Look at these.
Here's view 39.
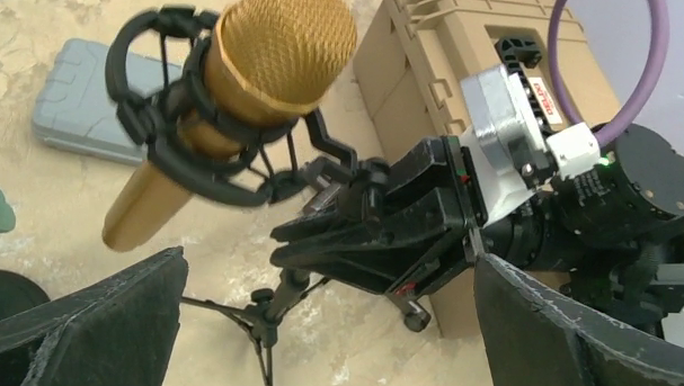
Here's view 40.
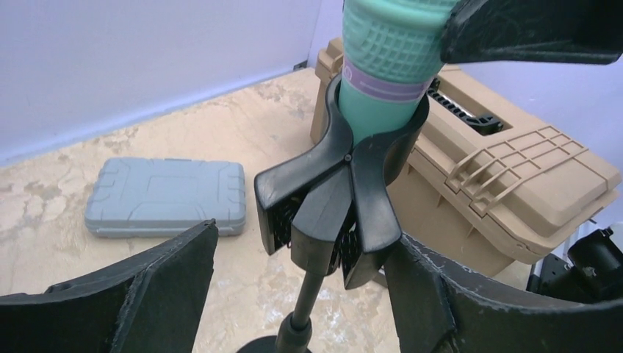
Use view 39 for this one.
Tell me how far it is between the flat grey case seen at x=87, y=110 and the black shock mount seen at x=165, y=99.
roughly 35.4 cm
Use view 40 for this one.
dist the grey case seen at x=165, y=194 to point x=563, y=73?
It comes to 74.0 cm.
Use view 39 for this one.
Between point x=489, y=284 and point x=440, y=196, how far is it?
My estimate is 12.2 cm.
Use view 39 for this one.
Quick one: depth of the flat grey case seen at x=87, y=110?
Its depth is about 48.2 cm.
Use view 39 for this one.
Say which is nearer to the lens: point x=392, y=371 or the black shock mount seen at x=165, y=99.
The black shock mount seen at x=165, y=99 sits closer.
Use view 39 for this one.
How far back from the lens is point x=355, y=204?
Estimated at 25.9 cm.
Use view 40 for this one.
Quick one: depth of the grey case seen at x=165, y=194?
Close to 42.6 cm.
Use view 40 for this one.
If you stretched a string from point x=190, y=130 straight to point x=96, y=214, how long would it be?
It comes to 26.1 cm.
